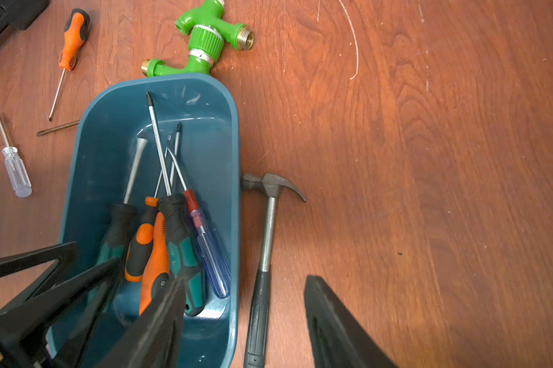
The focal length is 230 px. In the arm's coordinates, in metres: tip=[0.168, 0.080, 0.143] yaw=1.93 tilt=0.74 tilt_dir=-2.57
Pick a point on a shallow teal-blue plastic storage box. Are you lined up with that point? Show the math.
Shallow teal-blue plastic storage box: at (194, 101)
Where the gripper would land if it went straight down: (276, 255)
Offset right in the image ≈ -0.081 m
Offset up in the image ≈ 0.147 m
Image right, in the arm's axes = (cos(yaw), sin(yaw)) = (cos(1.93), sin(1.93)) = (-0.352, 0.936)
Image up, in the arm's axes = (-sin(yaw), cos(yaw)) = (-0.936, -0.352)
Move = offset right × image right + offset up × image up = -0.081 × (-0.352, 0.936) + 0.147 × (-0.936, -0.352) = (-0.109, -0.128) m
Target = tip + move = (0.168, 0.080) + (-0.109, -0.128) = (0.059, -0.048) m
Length of the move = √((-0.109)² + (-0.128)²) = 0.168 m
Lined up (within 0.02 m)? 0.168 ≥ 0.02, so no
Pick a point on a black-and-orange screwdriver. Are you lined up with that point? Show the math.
Black-and-orange screwdriver: at (75, 31)
Where the gripper would land if it went straight down: (276, 255)
Offset right in the image ≈ -0.278 m
Offset up in the image ≈ 0.275 m
Image right, in the arm's axes = (cos(yaw), sin(yaw)) = (cos(1.93), sin(1.93)) = (-0.352, 0.936)
Image up, in the arm's axes = (-sin(yaw), cos(yaw)) = (-0.936, -0.352)
Move = offset right × image right + offset up × image up = -0.278 × (-0.352, 0.936) + 0.275 × (-0.936, -0.352) = (-0.160, -0.357) m
Target = tip + move = (0.168, 0.080) + (-0.160, -0.357) = (0.008, -0.277) m
Length of the move = √((-0.160)² + (-0.357)²) = 0.391 m
Lined up (within 0.02 m)? 0.391 ≥ 0.02, so no
